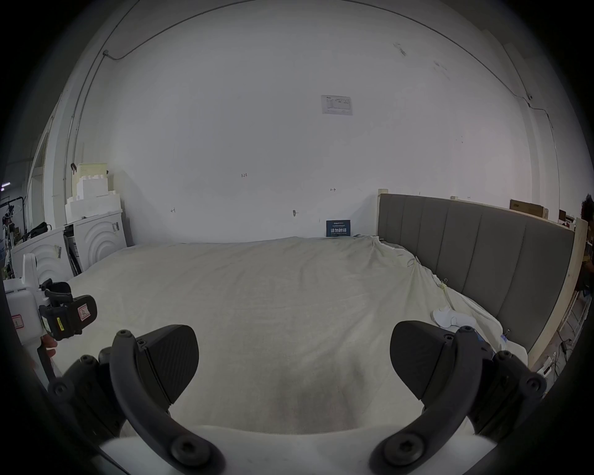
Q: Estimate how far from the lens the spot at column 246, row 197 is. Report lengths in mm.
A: 1160 millimetres
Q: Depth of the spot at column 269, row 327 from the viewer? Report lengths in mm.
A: 403 millimetres
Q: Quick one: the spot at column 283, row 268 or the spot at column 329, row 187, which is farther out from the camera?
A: the spot at column 329, row 187
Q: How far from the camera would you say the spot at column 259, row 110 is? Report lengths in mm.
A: 999 millimetres
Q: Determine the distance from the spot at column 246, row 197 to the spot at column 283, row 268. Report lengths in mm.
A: 663 millimetres
